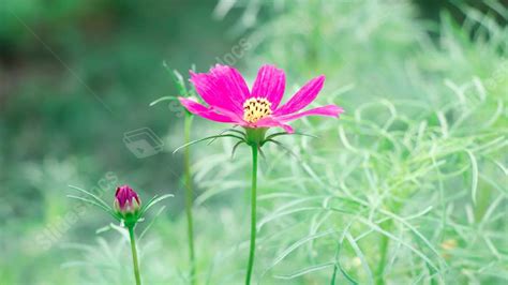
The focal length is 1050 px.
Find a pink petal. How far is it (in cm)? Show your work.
Pixel: (313, 113)
Opposite edges: (275, 118), (343, 109)
Size in the image = √((343 - 275)² + (118 - 109)²) = 69 px
Physical size ≈ 2.8 cm
Depth = focal length · physical size / size in the image = 1050 · 2.8 / 69 = 42.6 cm
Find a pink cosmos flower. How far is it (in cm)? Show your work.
Pixel: (254, 101)
Opposite edges: (179, 99), (342, 109)
Size in the image = √((342 - 179)² + (109 - 99)²) = 163 px
Physical size ≈ 6.9 cm
Depth = focal length · physical size / size in the image = 1050 · 6.9 / 163 = 44.4 cm
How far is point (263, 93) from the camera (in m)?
0.46
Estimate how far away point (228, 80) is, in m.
0.44
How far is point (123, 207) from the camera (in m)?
0.43
